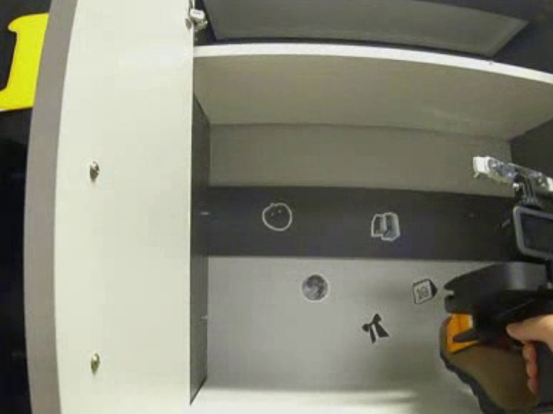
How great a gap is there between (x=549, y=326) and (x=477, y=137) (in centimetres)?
49.4

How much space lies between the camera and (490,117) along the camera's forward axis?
615mm

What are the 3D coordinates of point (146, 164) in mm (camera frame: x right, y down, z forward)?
(-82, -33, 286)

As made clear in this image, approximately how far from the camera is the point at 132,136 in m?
0.26

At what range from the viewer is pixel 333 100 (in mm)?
609

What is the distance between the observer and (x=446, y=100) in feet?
1.88

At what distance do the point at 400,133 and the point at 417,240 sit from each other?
7.71 inches

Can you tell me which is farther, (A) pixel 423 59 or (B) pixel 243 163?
(B) pixel 243 163

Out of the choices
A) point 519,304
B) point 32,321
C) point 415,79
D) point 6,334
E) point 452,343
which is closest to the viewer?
point 32,321

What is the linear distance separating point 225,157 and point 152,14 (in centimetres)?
41.8

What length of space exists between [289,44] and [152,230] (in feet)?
0.97

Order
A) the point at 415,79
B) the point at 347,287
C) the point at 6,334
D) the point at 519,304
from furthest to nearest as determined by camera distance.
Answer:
the point at 6,334
the point at 347,287
the point at 415,79
the point at 519,304

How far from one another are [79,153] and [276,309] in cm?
53.2

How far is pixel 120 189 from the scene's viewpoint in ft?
0.78

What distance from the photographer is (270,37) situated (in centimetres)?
72.2

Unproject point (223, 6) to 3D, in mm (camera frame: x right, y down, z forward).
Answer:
(-62, -337, 607)

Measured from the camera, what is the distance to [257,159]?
2.334ft

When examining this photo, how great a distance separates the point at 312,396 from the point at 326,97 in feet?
1.47

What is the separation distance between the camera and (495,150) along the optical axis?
0.72 metres

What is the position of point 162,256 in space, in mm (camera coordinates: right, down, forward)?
(-81, 39, 315)

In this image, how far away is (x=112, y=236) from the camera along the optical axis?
0.725 ft

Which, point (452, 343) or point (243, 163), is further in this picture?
point (243, 163)

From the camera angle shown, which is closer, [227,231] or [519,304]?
[519,304]
